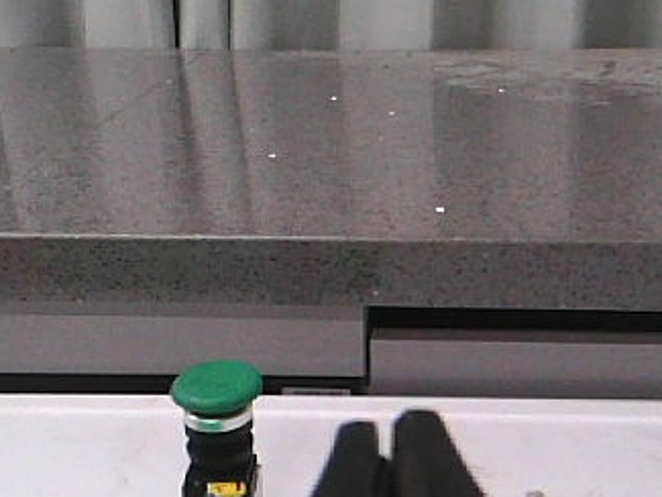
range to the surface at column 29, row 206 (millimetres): 600
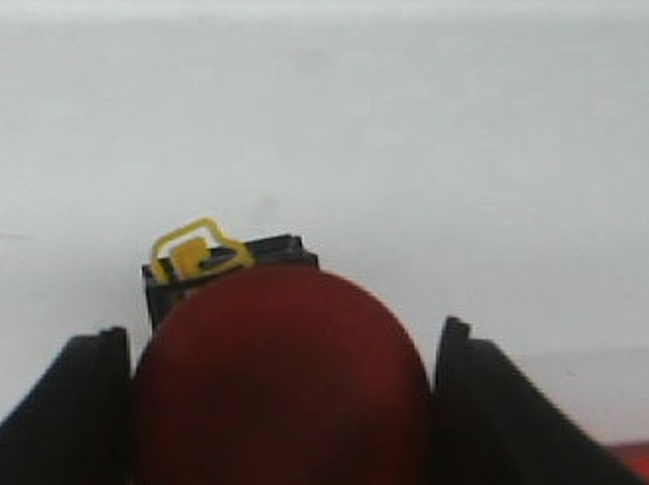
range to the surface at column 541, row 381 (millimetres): 323
